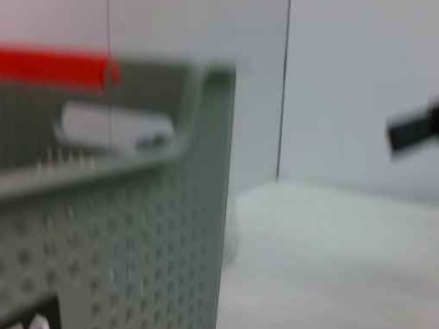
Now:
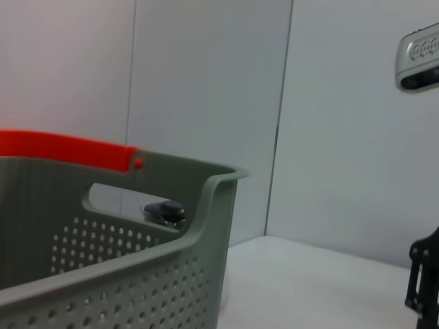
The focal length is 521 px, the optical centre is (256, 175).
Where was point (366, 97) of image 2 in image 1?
[384, 12]
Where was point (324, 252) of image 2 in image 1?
[342, 190]
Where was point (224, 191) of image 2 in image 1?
[218, 89]
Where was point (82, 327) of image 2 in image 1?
[18, 266]
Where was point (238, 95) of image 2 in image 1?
[238, 15]
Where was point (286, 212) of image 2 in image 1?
[298, 149]
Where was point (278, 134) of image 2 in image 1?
[285, 62]
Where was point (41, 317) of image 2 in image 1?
out of view
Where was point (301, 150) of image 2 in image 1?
[312, 79]
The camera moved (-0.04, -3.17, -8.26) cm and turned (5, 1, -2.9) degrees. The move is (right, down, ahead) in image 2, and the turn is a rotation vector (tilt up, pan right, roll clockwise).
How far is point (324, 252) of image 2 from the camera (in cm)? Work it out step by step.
Same point in image 1: (342, 190)
Lens distortion: small
With the camera's turn undone = (342, 190) rotated by (-5, -1, 2.9) degrees = (331, 240)
Disparity in y = 240 - 252 = -12 px
Pixels from centre = 240 - 175 = 65 px
Depth = (focal length · move down - pixels from centre · move ahead) / disparity = (521 · (-3.17) - 65 · (-8.26)) / (-12) = (-1651.57 - (-536.9)) / (-12) = -1114.67 / (-12) = 92.9 cm
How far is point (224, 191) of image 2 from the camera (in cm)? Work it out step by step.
Same point in image 1: (218, 89)
Lens distortion: small
With the camera's turn undone = (218, 89) rotated by (-5, -1, 2.9) degrees = (213, 133)
Disparity in y = 133 - 191 = -58 px
Pixels from centre = 133 - 175 = -42 px
Depth = (focal length · move down - pixels from centre · move ahead) / disparity = (521 · (-3.17) - (-42) · (-8.26)) / (-58) = (-1651.57 - 346.92) / (-58) = -1998.49 / (-58) = 34.5 cm
